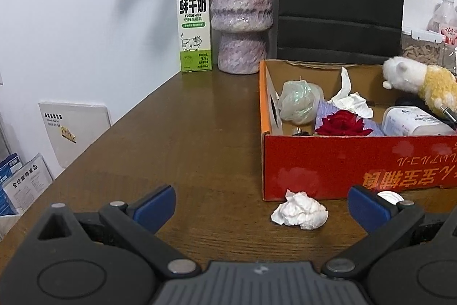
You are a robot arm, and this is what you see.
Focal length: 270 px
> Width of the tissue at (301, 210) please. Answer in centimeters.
About 2.8 cm.
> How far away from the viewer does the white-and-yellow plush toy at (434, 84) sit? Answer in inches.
About 12.7 in.
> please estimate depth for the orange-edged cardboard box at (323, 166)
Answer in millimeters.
About 219 mm.
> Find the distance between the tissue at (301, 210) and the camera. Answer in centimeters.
About 21.0 cm.
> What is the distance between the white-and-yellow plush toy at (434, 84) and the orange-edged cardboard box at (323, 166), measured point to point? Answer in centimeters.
About 23.3 cm.
